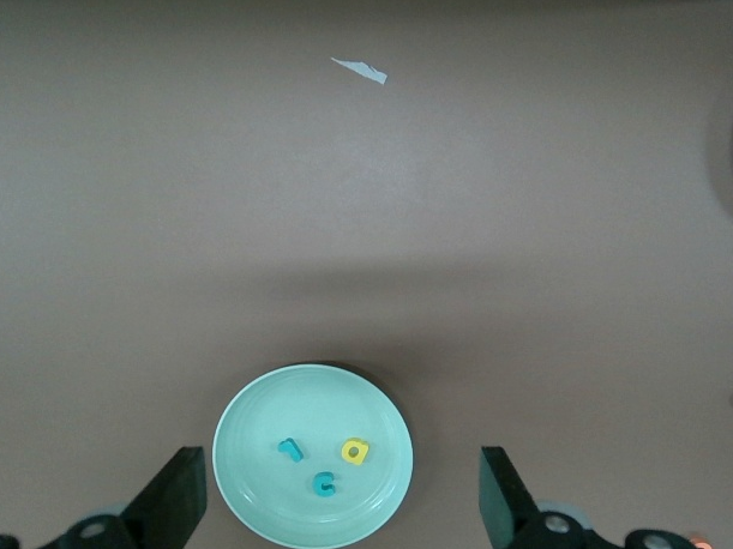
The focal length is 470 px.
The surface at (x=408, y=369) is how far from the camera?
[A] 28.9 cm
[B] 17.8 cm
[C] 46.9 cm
[C] 46.9 cm
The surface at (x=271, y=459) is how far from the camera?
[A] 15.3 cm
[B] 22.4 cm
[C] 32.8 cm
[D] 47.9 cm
[D] 47.9 cm
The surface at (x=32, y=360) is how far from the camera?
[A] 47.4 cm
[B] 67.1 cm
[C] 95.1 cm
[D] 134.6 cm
[A] 47.4 cm
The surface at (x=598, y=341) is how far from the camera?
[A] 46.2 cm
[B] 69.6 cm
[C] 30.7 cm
[A] 46.2 cm
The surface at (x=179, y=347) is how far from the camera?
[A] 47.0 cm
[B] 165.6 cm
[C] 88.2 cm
[A] 47.0 cm
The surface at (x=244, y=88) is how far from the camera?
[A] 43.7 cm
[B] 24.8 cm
[A] 43.7 cm
